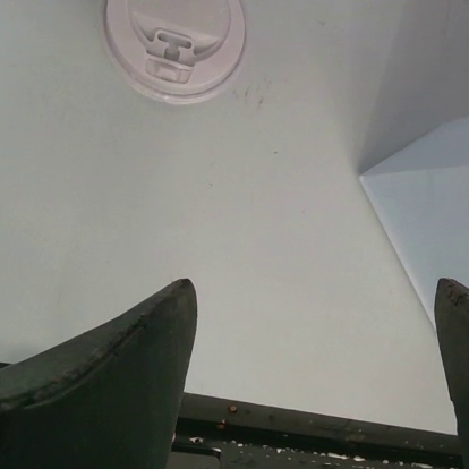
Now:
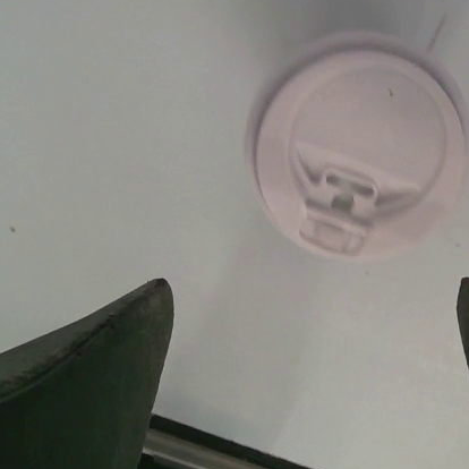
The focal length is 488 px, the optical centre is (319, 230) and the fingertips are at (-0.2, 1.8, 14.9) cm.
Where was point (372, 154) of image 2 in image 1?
[184, 18]
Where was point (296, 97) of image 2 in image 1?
out of view
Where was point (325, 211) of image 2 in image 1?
[161, 57]
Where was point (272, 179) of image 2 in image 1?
[120, 34]
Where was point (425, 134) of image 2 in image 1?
[215, 3]
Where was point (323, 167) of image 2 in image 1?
[154, 29]
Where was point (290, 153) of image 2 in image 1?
[130, 18]
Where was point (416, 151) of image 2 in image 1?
[212, 15]
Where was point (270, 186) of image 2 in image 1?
[119, 39]
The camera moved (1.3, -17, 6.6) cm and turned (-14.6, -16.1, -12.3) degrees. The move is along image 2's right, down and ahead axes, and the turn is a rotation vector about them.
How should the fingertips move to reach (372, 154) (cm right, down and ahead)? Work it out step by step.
Same point in image 1: (184, 18)
Lens distortion: small
Without the rotation = (184, 18) rotated by (14.6, 16.1, 12.3) degrees = (383, -157)
Disparity in y = -157 − 154 = -311 px
Pixels from centre = -157 − 230 = -387 px
Depth = (focal length × move down − pixels from centre × move ahead) ÷ disparity = (488 × (-17) − (-387) × 6.6) ÷ (-311) = (-8296 − (-2554.2)) ÷ (-311) = -5741.8 ÷ (-311) = 18.5 cm
Right of the camera = (x − centre x) × depth ÷ focal length = (372 − 319) × 18.5 ÷ 488 = 2.0 cm
Down from the camera = (y − centre y) × depth ÷ focal length = (154 − 230) × 18.5 ÷ 488 = -2.9 cm
Offset = (right, down, depth) − fingertips = (2.0, -2.9, 18.5) − (-0.2, 1.8, 14.9) = (2.2, -4.7, 3.6) cm
Between the fingers? no
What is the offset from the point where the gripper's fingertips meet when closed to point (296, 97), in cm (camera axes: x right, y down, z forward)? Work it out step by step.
Same point in image 1: out of view, so can't triangulate
Estimated depth ≈ 17.3 cm
Right of the camera = (x − centre x) × depth ÷ focal length = (296 − 319) × 17.3 ÷ 488 = -0.8 cm
Down from the camera = (y − centre y) × depth ÷ focal length = (97 − 230) × 17.3 ÷ 488 = -4.7 cm
Offset = (right, down, depth) − fingertips = (-0.8, -4.7, 17.3) − (-0.2, 1.8, 14.9) = (-0.6, -6.5, 2.4) cm
Between the fingers? no
